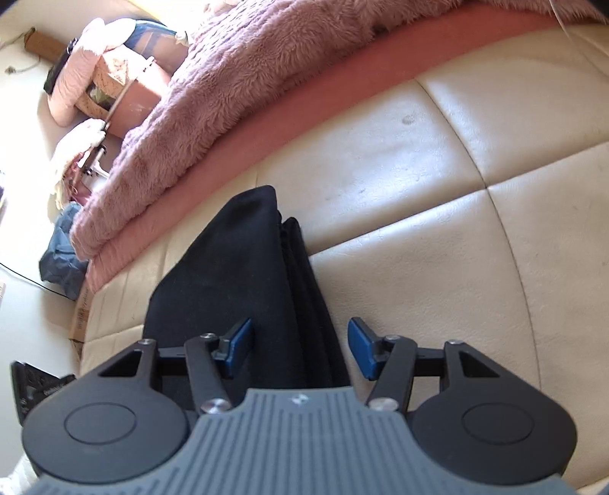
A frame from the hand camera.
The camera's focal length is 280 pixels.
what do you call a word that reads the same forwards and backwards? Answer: It's called a palindrome.
Find the distance between the point located at <81, 318> and the camera. Answer: Its depth is about 1.09 meters.
If I'm looking through this camera, how far away is pixel <121, 108>? Answer: Its depth is about 1.43 meters.
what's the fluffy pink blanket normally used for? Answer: keeping someone warm
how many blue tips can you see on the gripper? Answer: two
From the camera's point of view, which is nearer: pixel <196, 156> or pixel <353, 241>? Answer: It looks like pixel <353, 241> is nearer.
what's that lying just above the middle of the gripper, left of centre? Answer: It's a folded piece of black cloth.
Ranking pixel <126, 80> and pixel <445, 265> by distance from the camera, which comes out farther? Answer: Pixel <126, 80> sits farther back.
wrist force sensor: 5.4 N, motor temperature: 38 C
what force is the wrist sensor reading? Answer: The wrist force sensor reads 5.4 N.
